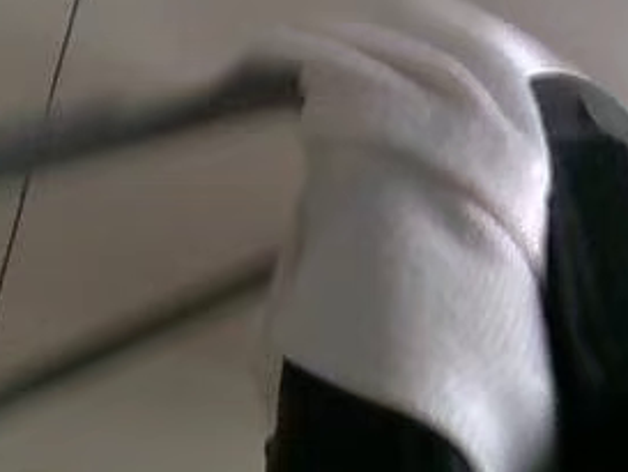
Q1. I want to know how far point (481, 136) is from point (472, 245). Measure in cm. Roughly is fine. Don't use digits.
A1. one centimetre

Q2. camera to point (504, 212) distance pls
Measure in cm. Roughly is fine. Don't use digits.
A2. seven centimetres

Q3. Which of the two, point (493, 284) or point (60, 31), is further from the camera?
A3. point (60, 31)

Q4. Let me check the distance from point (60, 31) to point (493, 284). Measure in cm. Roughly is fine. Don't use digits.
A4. seventy-nine centimetres

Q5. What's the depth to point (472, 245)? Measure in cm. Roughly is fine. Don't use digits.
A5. seven centimetres

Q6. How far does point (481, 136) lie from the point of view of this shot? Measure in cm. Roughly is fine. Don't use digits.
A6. seven centimetres

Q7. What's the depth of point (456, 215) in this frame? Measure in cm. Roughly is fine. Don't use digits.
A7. seven centimetres

